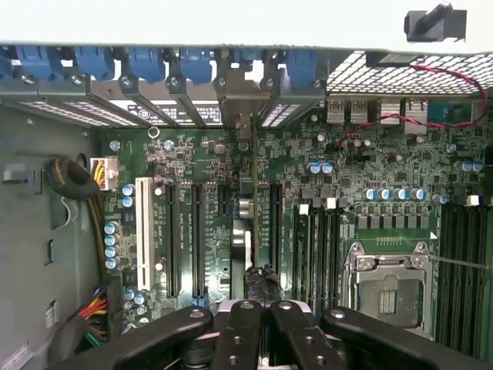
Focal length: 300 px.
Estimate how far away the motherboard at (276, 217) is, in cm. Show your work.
True size ≈ 31.3 cm
Edges: (105, 203), (486, 235)
Size in pixels = sqrt((486 - 105)^2 + (235 - 203)^2) = 382 px
Distance from the camera = focal length * true size / size in pixels = 300 * 31.3 / 382 = 24.6 cm
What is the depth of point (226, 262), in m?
0.245
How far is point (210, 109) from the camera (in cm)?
17.1
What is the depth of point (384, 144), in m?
0.245
